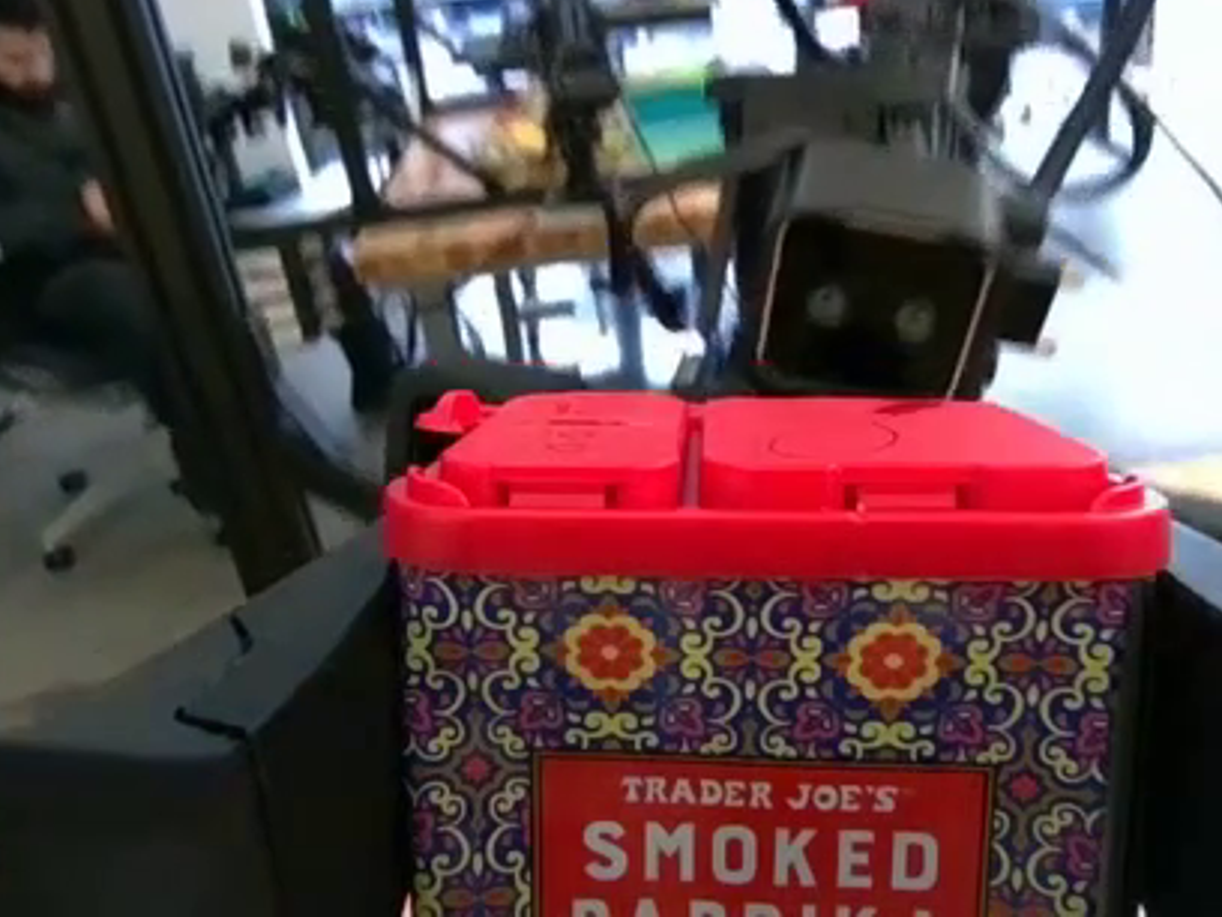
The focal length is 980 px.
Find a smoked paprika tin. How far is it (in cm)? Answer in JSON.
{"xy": [774, 606], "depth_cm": 7.5}
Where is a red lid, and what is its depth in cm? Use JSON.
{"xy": [594, 483], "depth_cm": 8.0}
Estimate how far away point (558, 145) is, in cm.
154.7
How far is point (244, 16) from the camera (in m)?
2.764
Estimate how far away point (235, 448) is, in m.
0.462
